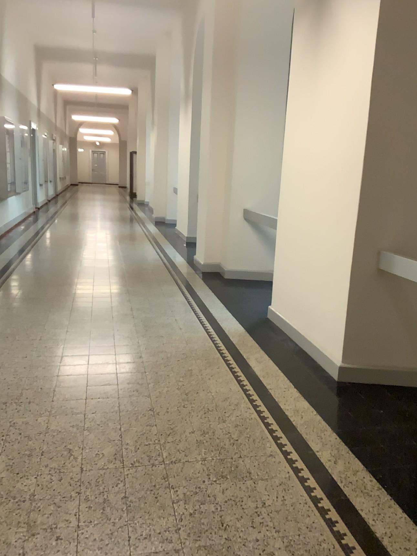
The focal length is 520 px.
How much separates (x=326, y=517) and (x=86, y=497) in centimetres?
105

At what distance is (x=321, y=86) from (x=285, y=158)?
2.45ft

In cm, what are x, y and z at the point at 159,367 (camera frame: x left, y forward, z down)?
(36, 383, 66)

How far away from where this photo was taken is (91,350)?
412 cm

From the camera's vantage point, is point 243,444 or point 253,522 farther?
point 243,444

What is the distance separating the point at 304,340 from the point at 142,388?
63.3 inches

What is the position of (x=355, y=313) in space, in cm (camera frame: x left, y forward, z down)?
(-103, 361, 25)

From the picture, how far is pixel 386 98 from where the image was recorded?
3.32 meters

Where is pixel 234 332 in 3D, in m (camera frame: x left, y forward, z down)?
(-0.23, 4.65, 0.49)

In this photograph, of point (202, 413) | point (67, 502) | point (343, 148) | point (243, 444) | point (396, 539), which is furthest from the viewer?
point (343, 148)

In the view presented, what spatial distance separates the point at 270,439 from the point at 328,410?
56 cm

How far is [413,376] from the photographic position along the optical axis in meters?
3.62

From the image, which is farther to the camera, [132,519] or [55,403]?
[55,403]

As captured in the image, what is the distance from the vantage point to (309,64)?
4338 millimetres

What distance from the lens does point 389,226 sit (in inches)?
137

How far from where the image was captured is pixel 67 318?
16.0 ft

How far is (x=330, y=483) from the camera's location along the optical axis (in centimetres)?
246

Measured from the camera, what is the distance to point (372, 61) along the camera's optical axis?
3.27 m

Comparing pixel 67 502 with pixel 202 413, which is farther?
pixel 202 413

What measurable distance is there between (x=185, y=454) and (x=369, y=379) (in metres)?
1.61

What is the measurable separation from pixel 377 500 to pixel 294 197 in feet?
9.18

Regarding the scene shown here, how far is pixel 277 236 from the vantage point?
4.78 meters

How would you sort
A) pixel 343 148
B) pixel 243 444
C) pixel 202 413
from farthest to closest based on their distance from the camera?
pixel 343 148 → pixel 202 413 → pixel 243 444
